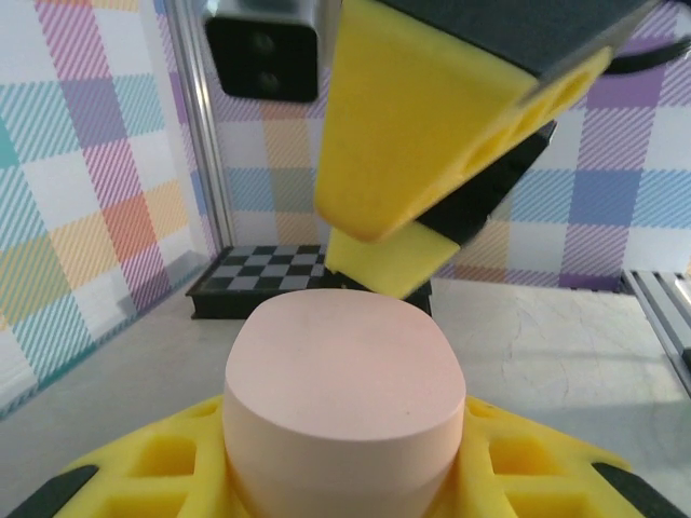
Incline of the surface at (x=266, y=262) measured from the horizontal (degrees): 0
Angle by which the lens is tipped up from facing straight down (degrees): 65
